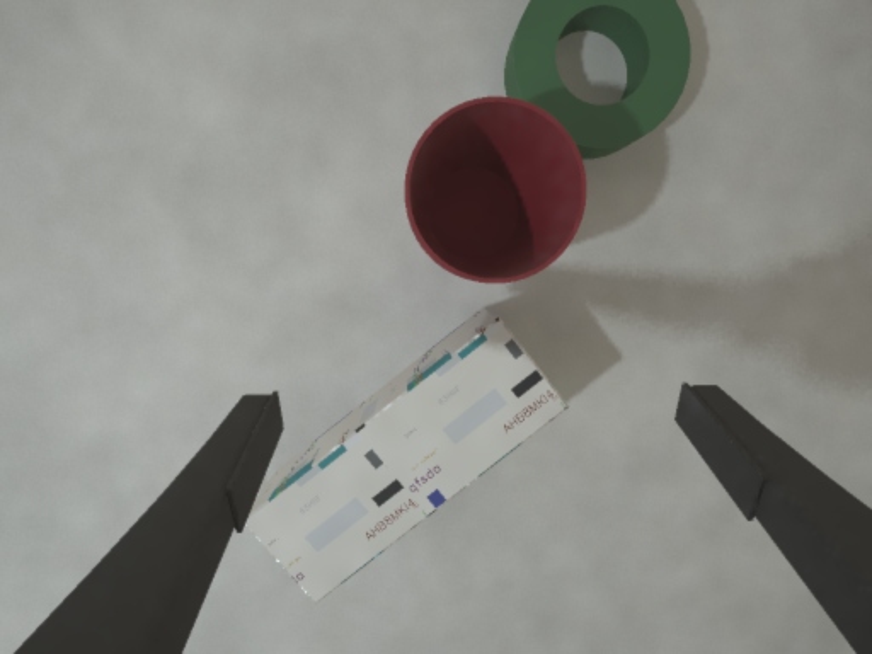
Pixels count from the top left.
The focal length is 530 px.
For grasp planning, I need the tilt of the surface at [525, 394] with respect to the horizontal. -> 0 degrees.
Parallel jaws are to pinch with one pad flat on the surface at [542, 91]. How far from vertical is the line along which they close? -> 0 degrees.
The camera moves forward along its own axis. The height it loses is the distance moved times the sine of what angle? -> 84 degrees.
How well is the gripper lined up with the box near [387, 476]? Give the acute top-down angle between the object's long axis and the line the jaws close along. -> 37 degrees.
